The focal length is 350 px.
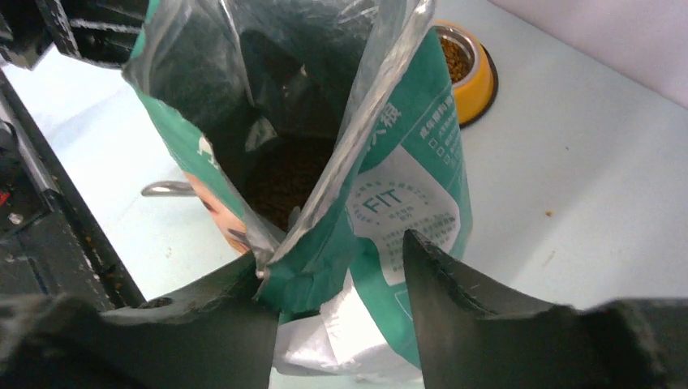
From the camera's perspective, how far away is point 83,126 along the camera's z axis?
0.55m

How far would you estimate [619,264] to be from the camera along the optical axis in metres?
0.40

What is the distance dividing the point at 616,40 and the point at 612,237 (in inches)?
11.49

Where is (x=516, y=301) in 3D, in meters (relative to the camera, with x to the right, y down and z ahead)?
(0.036, 0.022, 0.073)

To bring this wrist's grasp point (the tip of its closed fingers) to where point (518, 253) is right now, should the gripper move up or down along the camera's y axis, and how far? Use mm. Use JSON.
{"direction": "down", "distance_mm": 52}

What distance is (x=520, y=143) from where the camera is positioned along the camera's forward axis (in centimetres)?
47.7

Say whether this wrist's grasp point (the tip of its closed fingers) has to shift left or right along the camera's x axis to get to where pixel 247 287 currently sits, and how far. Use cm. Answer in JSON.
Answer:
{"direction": "left", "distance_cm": 2.5}

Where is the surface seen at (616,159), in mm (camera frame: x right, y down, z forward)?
(356, -49, 456)

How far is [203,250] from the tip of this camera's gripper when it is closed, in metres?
0.36

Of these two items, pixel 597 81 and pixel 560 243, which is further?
pixel 597 81

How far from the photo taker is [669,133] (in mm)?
466

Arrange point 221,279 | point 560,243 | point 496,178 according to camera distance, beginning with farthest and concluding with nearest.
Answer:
point 496,178 > point 560,243 > point 221,279

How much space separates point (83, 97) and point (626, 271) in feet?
2.71

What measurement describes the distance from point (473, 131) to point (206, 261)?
400mm

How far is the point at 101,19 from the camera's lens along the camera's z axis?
159mm

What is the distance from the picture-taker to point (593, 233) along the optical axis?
41.8cm

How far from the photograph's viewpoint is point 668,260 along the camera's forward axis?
399mm

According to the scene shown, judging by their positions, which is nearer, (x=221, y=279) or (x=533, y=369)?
(x=533, y=369)

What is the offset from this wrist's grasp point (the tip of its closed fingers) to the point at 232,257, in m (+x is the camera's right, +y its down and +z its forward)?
(-0.145, 0.061, 0.293)

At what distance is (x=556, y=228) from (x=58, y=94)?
793 mm

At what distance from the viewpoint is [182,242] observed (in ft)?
1.49

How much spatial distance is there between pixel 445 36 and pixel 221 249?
0.45m

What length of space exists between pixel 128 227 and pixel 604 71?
722mm

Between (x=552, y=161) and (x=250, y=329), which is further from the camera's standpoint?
(x=552, y=161)

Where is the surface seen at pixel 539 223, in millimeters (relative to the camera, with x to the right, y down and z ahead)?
(239, 34, 429)

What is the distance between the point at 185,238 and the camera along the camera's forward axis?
45.7cm

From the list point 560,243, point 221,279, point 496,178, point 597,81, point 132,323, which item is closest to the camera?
point 132,323
